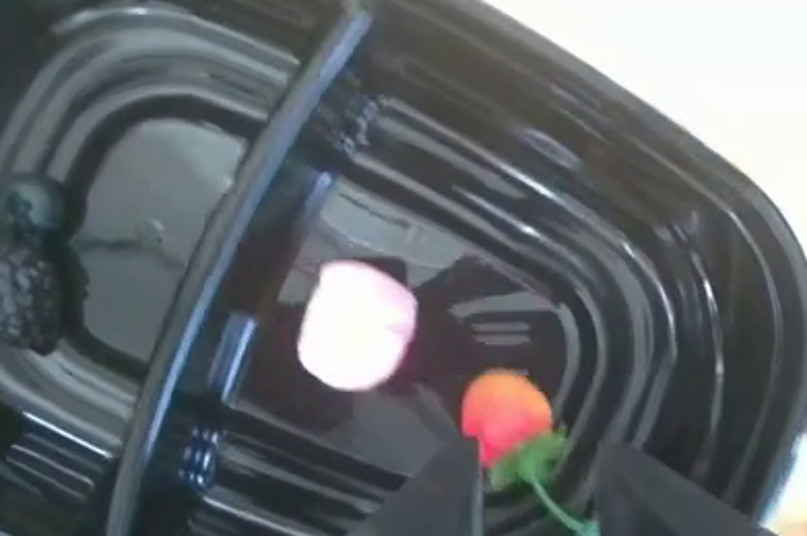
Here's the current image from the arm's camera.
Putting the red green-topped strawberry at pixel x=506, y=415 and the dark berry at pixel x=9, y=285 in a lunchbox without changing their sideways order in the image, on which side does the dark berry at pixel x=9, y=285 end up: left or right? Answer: left
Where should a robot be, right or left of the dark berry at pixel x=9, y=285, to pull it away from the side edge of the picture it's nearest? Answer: right
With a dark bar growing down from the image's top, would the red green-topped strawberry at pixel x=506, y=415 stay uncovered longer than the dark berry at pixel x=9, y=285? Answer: yes
